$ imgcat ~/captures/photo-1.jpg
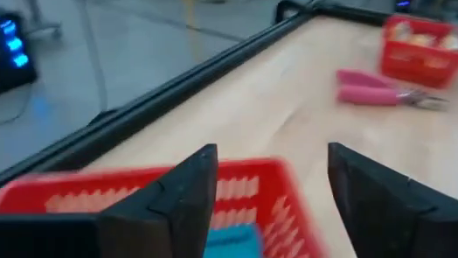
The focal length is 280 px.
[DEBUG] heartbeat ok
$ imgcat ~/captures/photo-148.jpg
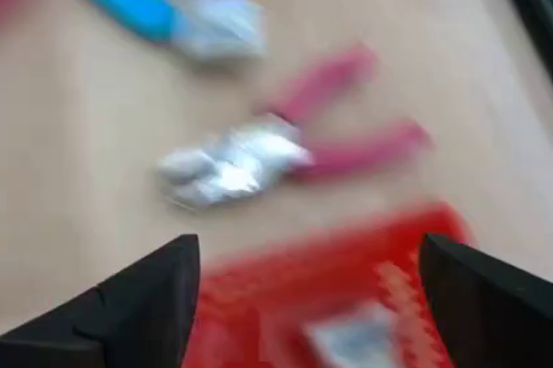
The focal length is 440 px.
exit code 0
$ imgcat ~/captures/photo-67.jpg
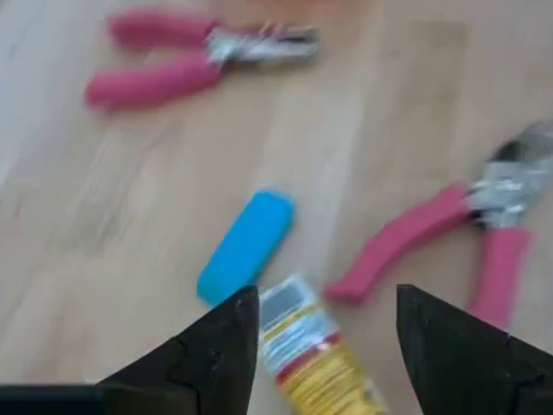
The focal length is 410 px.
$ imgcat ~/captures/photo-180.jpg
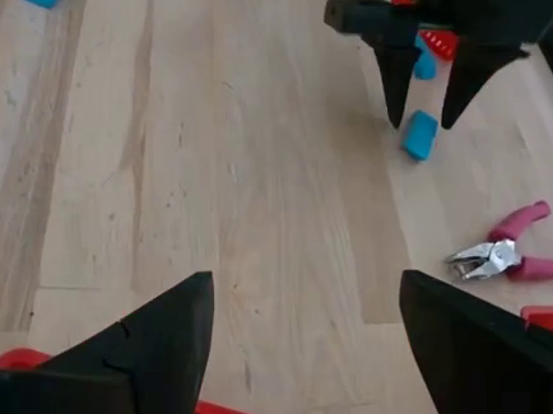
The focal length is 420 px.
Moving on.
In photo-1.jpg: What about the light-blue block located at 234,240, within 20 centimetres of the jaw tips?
Yes

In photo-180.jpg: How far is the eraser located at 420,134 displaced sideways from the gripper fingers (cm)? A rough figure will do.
12 centimetres right

